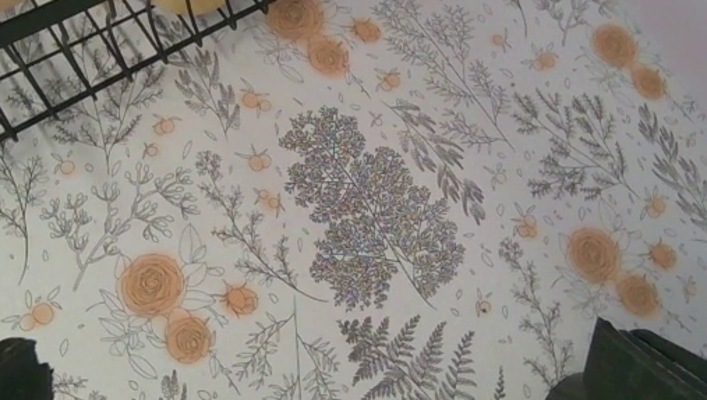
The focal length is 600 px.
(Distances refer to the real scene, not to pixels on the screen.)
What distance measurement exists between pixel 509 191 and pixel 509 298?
0.252 ft

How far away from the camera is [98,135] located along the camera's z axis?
390 mm

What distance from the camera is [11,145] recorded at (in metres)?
0.377

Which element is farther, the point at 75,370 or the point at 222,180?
the point at 222,180

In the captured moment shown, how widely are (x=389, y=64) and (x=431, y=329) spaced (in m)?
0.194

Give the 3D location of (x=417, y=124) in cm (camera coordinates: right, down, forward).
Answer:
(4.6, -5.6, 44.1)

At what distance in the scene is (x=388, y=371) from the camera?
390 mm

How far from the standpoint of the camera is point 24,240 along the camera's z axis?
364 mm

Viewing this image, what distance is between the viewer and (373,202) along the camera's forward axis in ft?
1.372

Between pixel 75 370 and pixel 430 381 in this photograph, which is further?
pixel 430 381

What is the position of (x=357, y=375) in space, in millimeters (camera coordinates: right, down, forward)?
(2, 109, 386)

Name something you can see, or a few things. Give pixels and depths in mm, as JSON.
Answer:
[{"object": "floral cloth", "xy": [367, 206], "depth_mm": 416}]

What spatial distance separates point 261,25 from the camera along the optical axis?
0.437 meters

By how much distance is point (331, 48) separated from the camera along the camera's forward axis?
44.4 cm

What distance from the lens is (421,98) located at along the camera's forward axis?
447mm

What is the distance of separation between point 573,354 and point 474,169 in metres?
0.141

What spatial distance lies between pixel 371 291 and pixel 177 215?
0.449 feet
